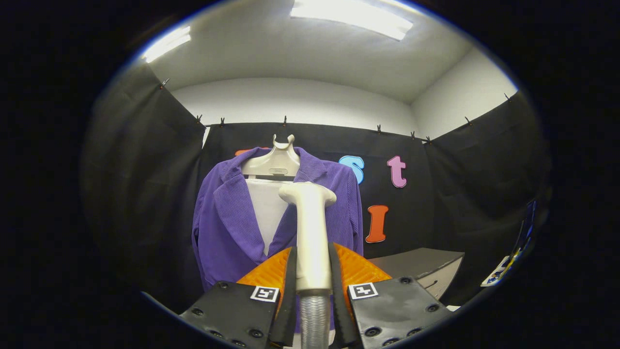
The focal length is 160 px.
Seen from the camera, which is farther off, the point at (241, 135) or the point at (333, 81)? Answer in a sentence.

Of the point at (241, 135) and the point at (333, 81), the one with the larger depth is the point at (333, 81).

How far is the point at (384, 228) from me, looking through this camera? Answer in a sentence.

The point at (384, 228) appears at a camera distance of 1.009m.

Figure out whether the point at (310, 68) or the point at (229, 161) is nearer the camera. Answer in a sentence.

Of the point at (310, 68) and the point at (229, 161), the one nearer the lens is the point at (229, 161).

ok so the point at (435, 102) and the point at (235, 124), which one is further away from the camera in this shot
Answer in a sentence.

Comparing the point at (235, 124) and the point at (435, 102), the more distant object is the point at (435, 102).

